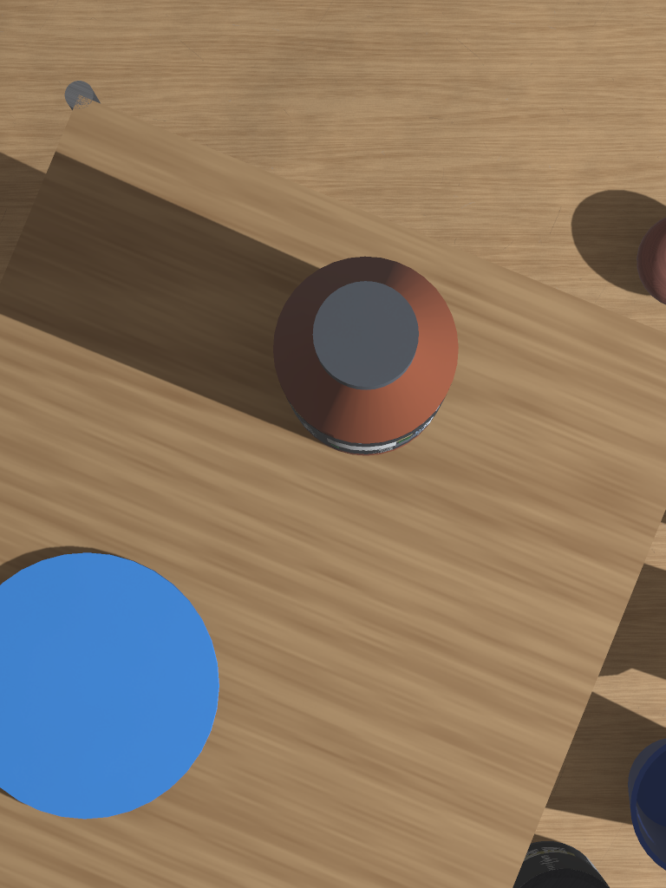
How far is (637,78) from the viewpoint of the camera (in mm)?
1341

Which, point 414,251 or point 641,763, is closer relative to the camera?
point 414,251

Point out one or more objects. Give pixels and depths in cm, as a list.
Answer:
- coaster (100,685): 78.4 cm

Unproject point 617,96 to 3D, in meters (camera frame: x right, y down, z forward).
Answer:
(0.170, -0.207, 1.341)

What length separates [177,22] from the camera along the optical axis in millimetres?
1347

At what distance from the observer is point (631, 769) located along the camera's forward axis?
1.302 m

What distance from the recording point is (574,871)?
3.946 ft

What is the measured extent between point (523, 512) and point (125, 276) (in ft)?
0.536

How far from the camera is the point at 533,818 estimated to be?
0.784 m

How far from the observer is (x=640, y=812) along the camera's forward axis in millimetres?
1299

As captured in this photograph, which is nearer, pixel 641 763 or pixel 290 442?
pixel 290 442

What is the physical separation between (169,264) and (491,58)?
0.593m

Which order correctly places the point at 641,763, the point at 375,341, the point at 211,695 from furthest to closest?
the point at 641,763
the point at 211,695
the point at 375,341

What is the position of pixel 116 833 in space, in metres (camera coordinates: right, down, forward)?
(-0.076, 0.136, 0.786)

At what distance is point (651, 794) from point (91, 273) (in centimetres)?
64.7

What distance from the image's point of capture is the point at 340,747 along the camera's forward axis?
78.6 cm

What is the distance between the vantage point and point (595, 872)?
4.036 feet

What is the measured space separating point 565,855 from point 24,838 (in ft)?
1.764
